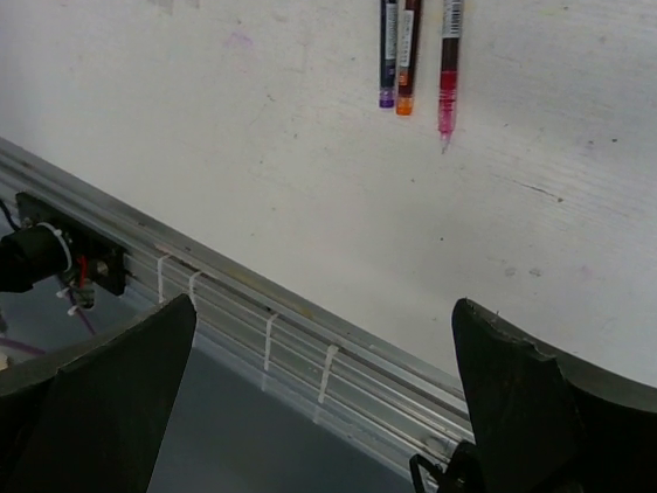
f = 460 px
**Question:** How far away does point (x=117, y=272) sit from the point where this was shot? No need to be exact. Write numbers in words.
**Answer:** Twenty-one inches.

**Question:** I'd like the distance from the camera to point (x=553, y=229). No need to be exact. Write numbers in words.
**Answer:** Ten inches.

**Question:** How far is the metal rail at (x=272, y=318) from me, looking through this camera? No need to be exact. Write numbers in words.
**Answer:** Seventeen inches.

**Question:** If I'm looking through this camera, how far away is point (x=139, y=213)? No need to be exact. Write numbers in words.
**Answer:** Nineteen inches.

